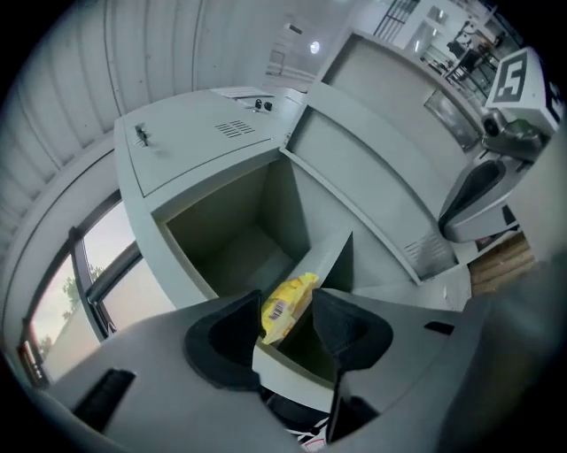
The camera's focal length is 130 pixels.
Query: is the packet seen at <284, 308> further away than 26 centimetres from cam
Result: no
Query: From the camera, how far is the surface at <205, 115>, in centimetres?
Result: 23.5 centimetres
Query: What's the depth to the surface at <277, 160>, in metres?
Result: 0.289 metres
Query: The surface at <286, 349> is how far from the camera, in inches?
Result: 15.1 inches
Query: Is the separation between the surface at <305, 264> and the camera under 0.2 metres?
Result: no
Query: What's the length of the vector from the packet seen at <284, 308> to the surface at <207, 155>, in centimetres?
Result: 24.4 centimetres
